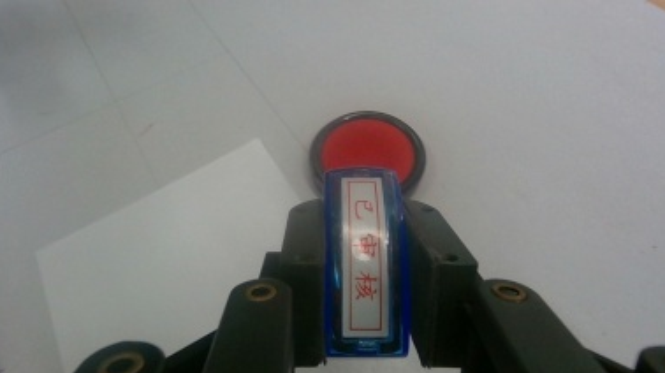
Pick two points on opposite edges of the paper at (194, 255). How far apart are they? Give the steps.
Physical size ≈ 14.5 cm
Edges: (55, 327), (296, 204)
Size in pixels = √((296 − 55)² + (327 − 204)²) = 271 px
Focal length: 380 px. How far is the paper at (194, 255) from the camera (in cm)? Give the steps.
Depth = focal length × physical size / size in pixels = 380 × 14.5 / 271 = 20.3 cm
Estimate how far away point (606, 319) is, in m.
0.187
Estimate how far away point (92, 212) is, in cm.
23.4
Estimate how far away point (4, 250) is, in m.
0.225
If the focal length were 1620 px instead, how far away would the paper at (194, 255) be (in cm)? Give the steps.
Depth = focal length × physical size / size in pixels = 1620 × 14.5 / 271 = 86.7 cm
